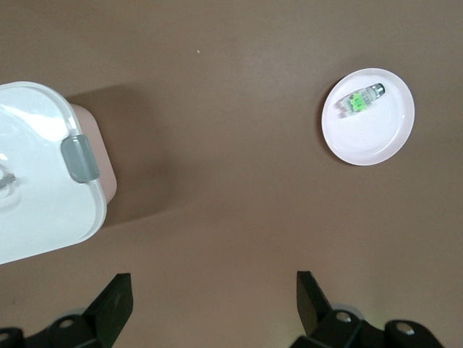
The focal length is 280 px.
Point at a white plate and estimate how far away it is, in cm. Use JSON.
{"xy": [365, 138], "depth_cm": 56.2}
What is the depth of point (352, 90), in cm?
53.8
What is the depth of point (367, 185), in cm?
58.4
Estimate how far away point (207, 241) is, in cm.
59.0
